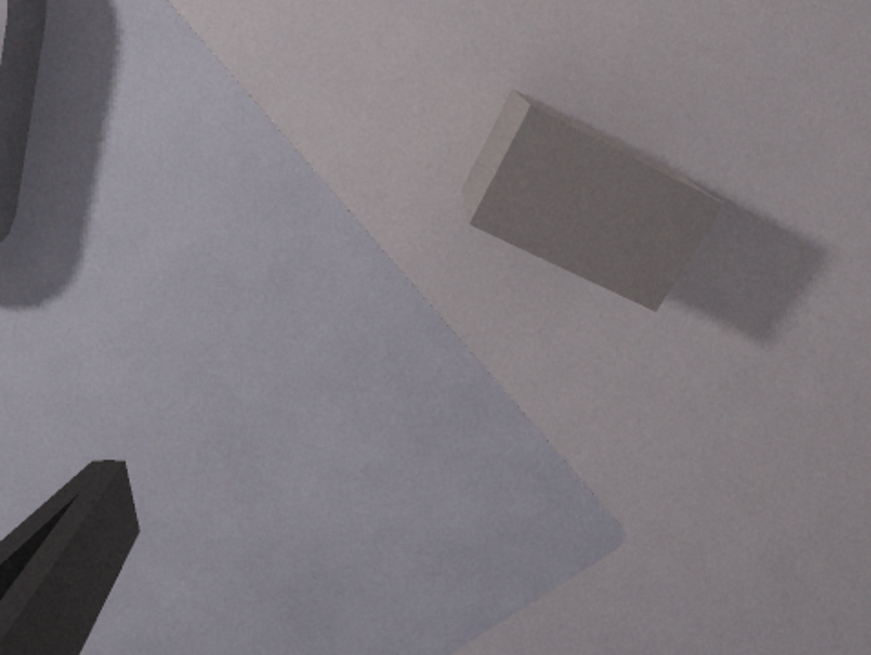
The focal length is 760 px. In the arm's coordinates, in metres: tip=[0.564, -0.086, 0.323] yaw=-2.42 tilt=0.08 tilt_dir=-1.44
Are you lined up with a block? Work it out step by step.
Block: at (585, 201)
Going straight down, the gripper lands at: (449, 157)
Gap right in the picture ~ 0.047 m
Gap up in the picture ~ -0.005 m
Picture right, in the arm's axes = (cos(yaw), sin(yaw)) = (cos(-2.42), sin(-2.42)) = (-0.751, -0.661)
Picture up, in the arm's axes = (-sin(yaw), cos(yaw)) = (0.661, -0.751)
Move = gap right * picture right + gap up * picture up = 0.047 * (-0.751, -0.661) + (-0.005) * (0.661, -0.751) = (-0.039, -0.027) m
Goal = tip + move = (0.564, -0.086) + (-0.039, -0.027) = (0.525, -0.113) m
Distance to move = sqrt((-0.039)**2 + (-0.027)**2) = 0.047 m
Lined up (within 0.02 m)? 0.047 >= 0.02, so no
